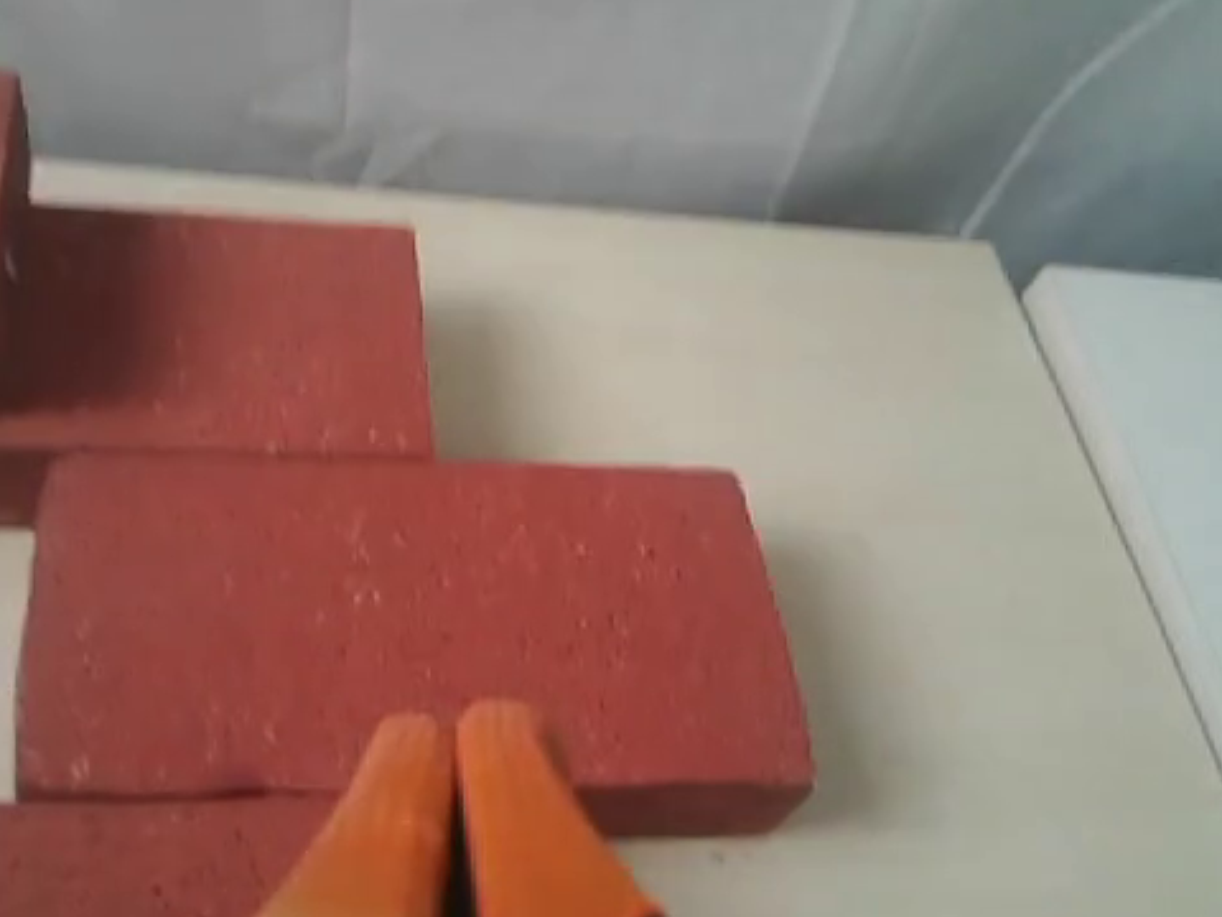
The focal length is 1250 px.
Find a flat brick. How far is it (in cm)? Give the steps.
Pixel: (393, 604)
Edges: (27, 629), (790, 656)
Apparent size = sqrt((790 - 27)^2 + (656 - 629)^2) = 763 px
True size ≈ 23.2 cm
Distance from the camera = focal length * true size / apparent size = 1250 * 23.2 / 763 = 38.0 cm
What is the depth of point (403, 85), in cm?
56.4
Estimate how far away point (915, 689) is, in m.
0.461
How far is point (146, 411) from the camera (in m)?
0.413
